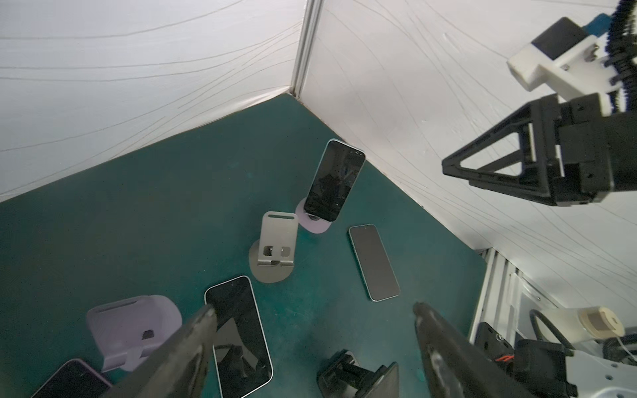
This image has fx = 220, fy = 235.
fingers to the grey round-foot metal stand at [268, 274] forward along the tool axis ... 9.2 inches.
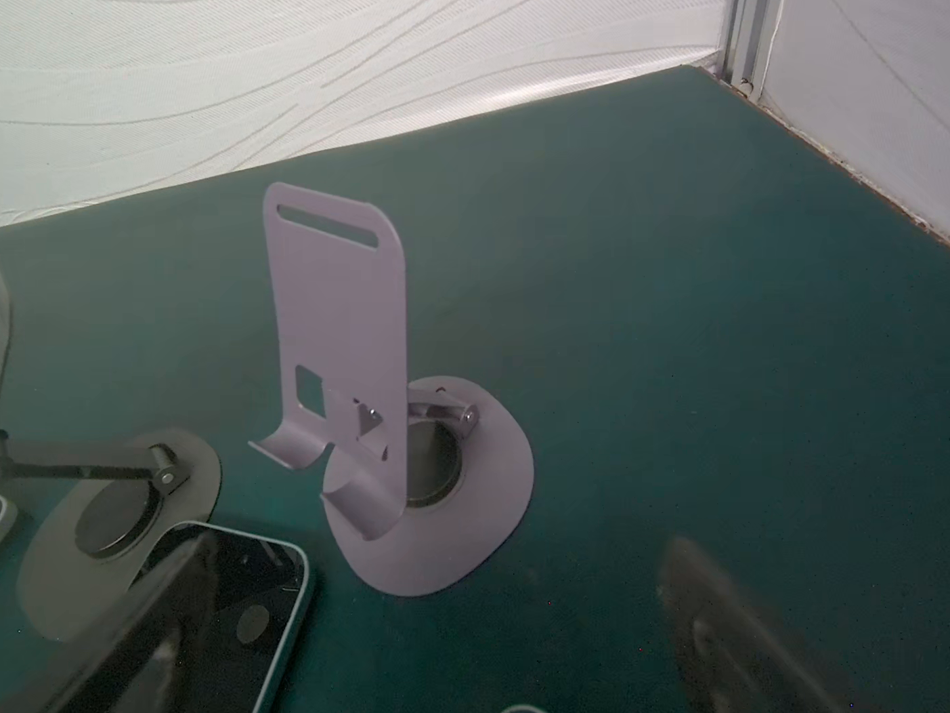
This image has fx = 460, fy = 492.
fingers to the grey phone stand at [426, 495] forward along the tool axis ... 2.7 inches.
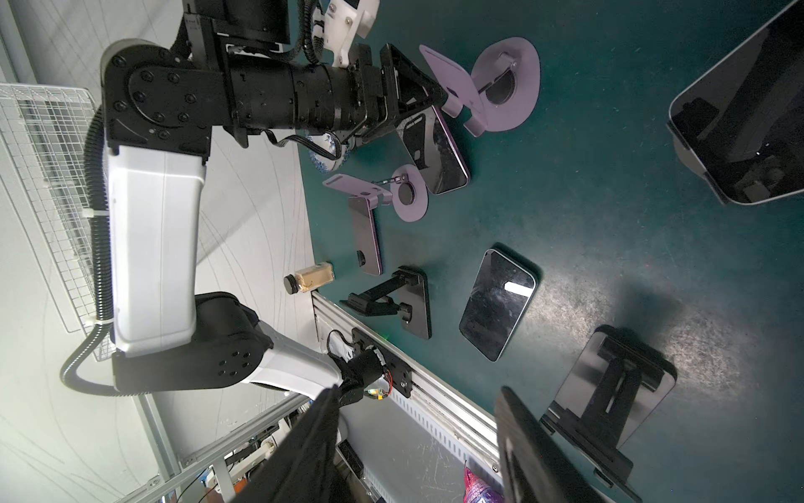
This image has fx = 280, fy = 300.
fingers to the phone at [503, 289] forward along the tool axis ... 9.2 inches.
